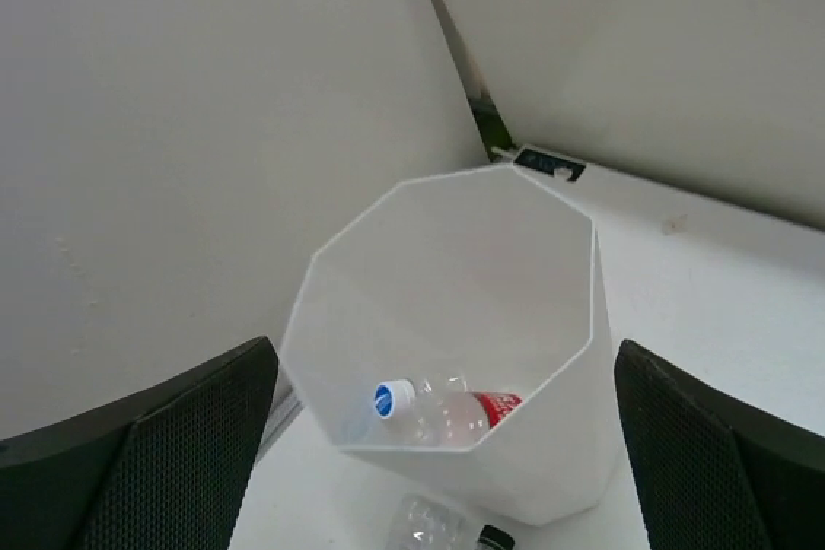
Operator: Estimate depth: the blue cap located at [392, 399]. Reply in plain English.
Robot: That's 447 millimetres.
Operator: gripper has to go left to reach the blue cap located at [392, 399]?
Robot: yes
